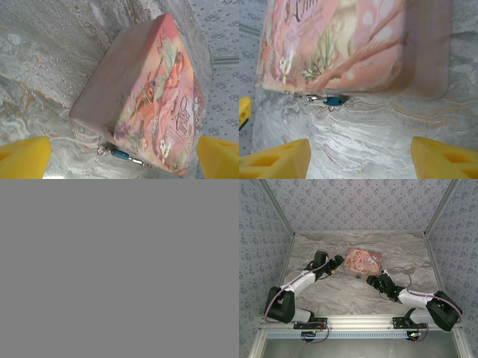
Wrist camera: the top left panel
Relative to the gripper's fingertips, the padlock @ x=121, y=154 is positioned 0.2 cm left, 12.8 cm down and 10.2 cm forward.
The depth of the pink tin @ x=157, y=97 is 18.2 cm.
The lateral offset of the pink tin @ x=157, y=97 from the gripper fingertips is 4.2 cm right.
